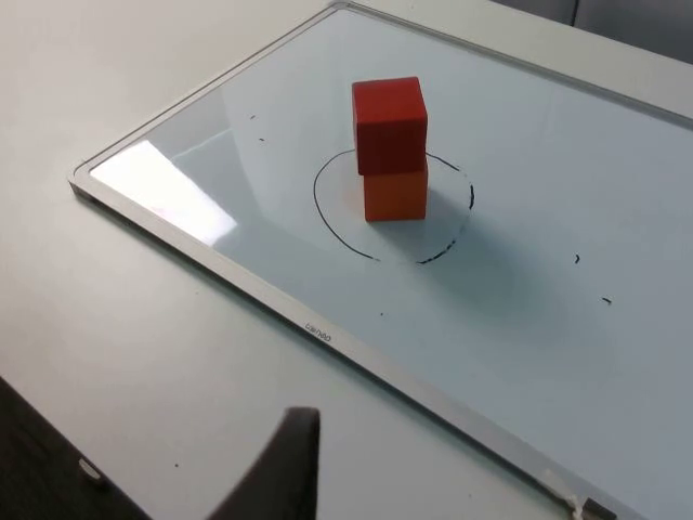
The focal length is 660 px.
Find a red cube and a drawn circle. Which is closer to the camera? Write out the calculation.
Red cube: at (391, 118), depth ≈ 45.8 cm
Drawn circle: at (403, 241), depth ≈ 51.8 cm
Comparison: 45.8 < 51.8
Closer: red cube
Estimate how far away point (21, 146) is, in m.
0.630
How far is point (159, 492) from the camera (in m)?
0.401
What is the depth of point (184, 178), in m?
0.582
